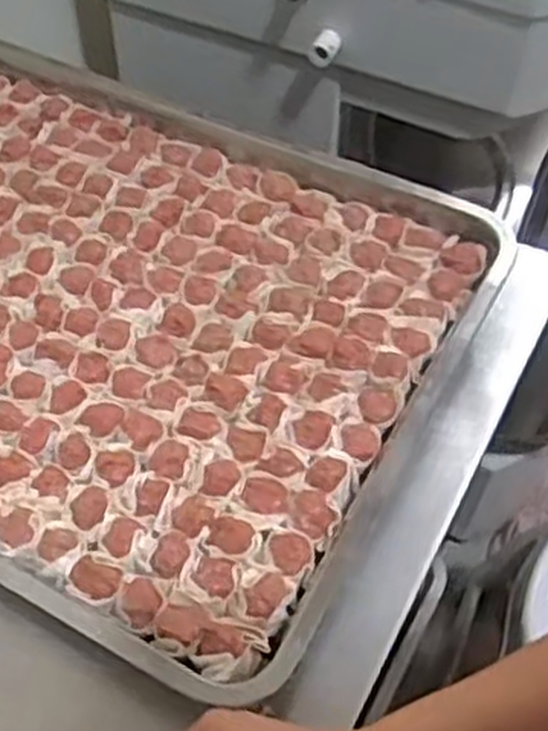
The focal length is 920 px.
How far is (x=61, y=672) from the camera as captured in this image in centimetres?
52.0

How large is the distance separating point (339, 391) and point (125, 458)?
14.3 cm

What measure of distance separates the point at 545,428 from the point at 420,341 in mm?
740

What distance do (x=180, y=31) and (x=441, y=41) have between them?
0.926 ft

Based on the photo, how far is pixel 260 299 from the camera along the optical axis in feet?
2.099

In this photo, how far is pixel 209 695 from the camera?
18.48 inches

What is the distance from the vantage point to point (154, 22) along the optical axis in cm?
96.8

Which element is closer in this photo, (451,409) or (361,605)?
(361,605)

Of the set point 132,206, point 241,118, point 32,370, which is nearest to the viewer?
point 32,370

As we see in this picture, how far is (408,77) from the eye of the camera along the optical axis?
877 mm

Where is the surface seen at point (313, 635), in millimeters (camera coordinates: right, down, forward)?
(20, 146, 499)

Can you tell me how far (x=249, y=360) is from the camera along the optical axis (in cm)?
61.4

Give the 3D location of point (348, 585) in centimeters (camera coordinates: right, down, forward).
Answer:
(4.0, 12.3, 51.7)

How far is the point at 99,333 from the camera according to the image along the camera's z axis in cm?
62.3

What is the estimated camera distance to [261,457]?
57.2 centimetres

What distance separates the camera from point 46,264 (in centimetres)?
65.7

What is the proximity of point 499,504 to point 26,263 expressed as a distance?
3.332 feet

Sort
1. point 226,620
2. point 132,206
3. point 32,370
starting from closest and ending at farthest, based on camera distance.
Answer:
point 226,620 → point 32,370 → point 132,206

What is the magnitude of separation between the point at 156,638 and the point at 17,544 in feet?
0.336

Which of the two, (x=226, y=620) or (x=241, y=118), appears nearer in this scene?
(x=226, y=620)

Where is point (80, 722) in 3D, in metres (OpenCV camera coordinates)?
(-0.109, 0.202, 0.504)

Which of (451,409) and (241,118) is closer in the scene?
(451,409)

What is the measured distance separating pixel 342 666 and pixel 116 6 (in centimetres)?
74.8
